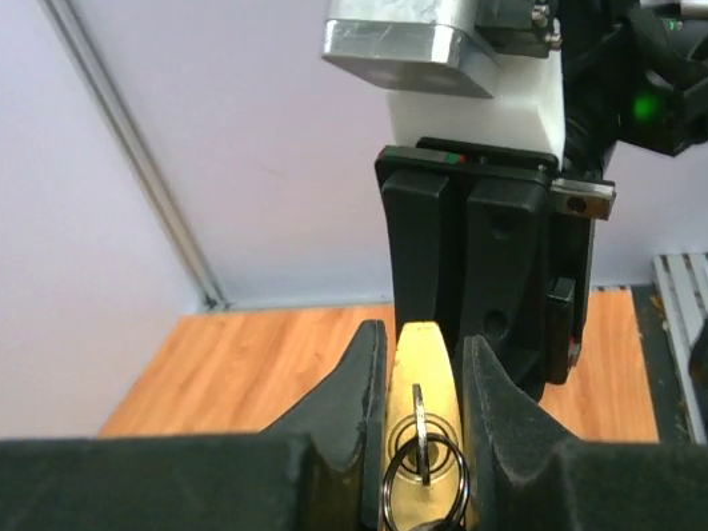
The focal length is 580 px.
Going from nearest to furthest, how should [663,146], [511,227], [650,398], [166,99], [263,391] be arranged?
[511,227]
[663,146]
[650,398]
[263,391]
[166,99]

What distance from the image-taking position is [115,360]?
33.75 inches

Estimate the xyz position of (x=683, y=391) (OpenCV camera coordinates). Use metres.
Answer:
(0.363, 0.139, 0.587)

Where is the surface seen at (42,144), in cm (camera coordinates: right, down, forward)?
(-38.1, -14.9, 77.1)

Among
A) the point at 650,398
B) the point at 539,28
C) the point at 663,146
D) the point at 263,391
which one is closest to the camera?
the point at 539,28

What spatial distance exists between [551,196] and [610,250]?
2.287 feet

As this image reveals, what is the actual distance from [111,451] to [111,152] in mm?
912

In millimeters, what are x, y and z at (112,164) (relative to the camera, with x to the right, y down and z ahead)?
(-339, -143, 877)

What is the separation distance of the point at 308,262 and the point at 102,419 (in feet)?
1.190

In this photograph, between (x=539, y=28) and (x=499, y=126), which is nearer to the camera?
(x=539, y=28)

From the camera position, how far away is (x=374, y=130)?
780mm

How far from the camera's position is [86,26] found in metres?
0.800

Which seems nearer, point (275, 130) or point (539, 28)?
point (539, 28)

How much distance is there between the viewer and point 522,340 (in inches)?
7.12

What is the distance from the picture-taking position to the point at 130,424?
79.3 centimetres

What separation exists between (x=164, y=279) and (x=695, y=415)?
77.9 centimetres

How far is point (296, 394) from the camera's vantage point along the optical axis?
2.468ft

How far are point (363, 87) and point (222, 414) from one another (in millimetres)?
454

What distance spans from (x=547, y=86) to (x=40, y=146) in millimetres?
753

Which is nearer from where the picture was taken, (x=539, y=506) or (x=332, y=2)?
(x=539, y=506)

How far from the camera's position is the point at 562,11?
0.197 m

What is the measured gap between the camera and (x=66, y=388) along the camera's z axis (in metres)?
0.780

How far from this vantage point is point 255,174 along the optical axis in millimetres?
875
